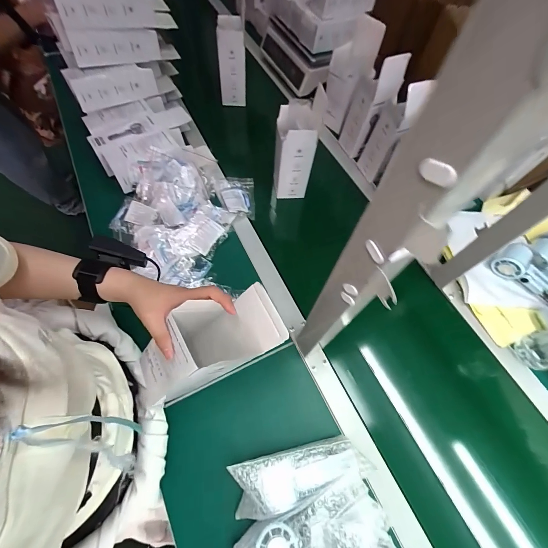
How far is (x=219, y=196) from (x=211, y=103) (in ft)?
1.785

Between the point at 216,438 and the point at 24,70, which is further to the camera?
the point at 24,70

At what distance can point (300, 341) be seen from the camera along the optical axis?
0.563 m

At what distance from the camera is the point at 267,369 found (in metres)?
0.553

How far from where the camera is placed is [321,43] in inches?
32.61

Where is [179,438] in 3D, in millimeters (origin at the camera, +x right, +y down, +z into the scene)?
(-173, 301, 521)

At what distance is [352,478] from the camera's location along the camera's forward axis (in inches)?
16.06

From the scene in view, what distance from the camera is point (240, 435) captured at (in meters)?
0.526

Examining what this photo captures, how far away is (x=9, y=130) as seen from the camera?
113.3 centimetres

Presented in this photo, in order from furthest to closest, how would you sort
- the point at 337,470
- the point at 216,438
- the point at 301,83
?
the point at 301,83 → the point at 216,438 → the point at 337,470

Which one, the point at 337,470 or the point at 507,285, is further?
the point at 507,285

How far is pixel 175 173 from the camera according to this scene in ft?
2.195

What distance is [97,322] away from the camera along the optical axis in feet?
1.495

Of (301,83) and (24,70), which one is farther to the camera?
(24,70)

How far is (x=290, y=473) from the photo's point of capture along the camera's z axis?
42.5cm

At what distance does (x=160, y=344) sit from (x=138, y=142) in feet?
1.898

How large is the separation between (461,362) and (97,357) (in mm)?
800

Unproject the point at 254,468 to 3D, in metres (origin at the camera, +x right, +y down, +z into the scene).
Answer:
(-0.029, 0.280, 0.410)

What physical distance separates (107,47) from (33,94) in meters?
1.533

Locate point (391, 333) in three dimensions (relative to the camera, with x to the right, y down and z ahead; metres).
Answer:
(0.356, 0.183, 0.869)

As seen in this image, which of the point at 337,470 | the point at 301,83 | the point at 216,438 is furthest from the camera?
the point at 301,83

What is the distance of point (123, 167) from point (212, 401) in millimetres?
557

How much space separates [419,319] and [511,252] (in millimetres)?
262
